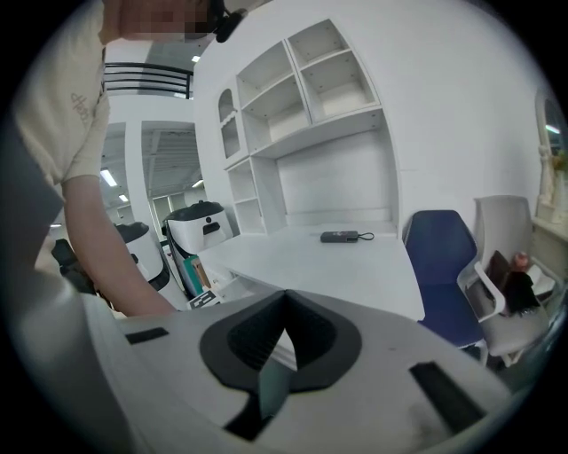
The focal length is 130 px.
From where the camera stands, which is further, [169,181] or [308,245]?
[169,181]

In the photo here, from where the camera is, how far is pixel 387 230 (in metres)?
0.519

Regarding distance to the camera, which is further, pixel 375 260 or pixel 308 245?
pixel 308 245

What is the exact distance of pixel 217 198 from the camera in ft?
5.234

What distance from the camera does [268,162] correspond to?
2.893ft

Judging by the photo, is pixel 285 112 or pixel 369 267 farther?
pixel 285 112

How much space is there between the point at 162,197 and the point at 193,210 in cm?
560.0

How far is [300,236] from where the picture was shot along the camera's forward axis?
738mm

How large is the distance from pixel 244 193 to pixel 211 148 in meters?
0.964

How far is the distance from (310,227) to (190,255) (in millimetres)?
1011

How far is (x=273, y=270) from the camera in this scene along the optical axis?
0.445m

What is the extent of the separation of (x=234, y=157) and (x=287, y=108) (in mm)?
504

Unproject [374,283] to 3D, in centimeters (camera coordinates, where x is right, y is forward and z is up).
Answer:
(22.4, 28.1, -15.3)

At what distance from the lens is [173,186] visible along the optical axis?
4462mm

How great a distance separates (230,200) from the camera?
1.430m

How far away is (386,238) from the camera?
0.474 metres

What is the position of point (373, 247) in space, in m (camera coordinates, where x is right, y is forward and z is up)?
(0.331, 0.442, -0.096)

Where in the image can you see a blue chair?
(441, 267)
